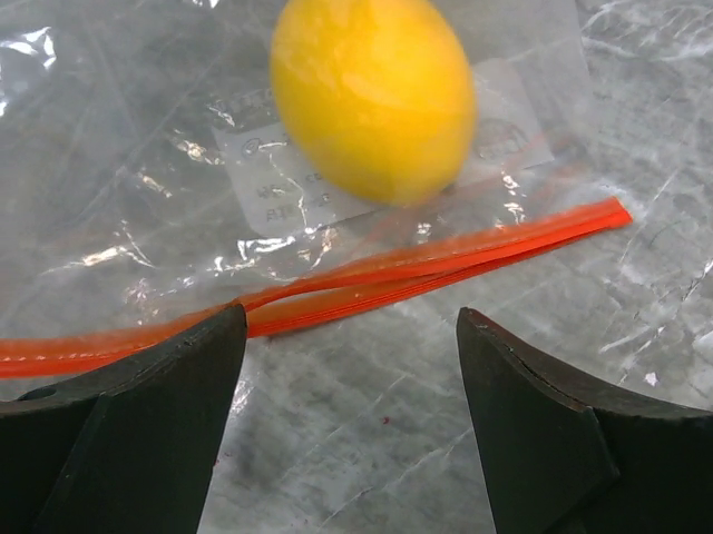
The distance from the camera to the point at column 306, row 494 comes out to 16.6 cm.
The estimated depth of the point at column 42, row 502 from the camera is 6.2 cm.
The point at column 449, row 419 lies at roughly 17.2 cm from the camera.
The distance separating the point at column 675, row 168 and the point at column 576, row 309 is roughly 8.1 cm.
